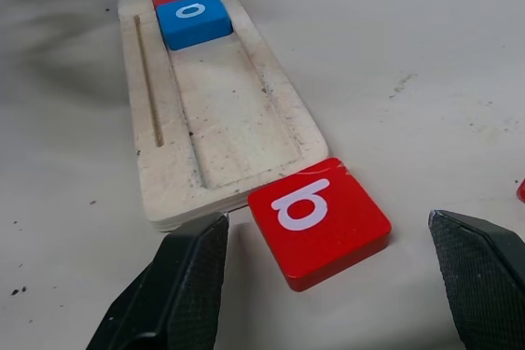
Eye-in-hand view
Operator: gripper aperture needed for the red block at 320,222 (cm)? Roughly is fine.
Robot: approx. 3 cm
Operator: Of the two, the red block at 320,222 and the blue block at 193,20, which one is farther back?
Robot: the blue block
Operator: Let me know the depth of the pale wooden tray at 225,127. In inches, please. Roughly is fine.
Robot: approx. 5 in
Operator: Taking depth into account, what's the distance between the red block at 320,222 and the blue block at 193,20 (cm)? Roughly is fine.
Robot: approx. 12 cm
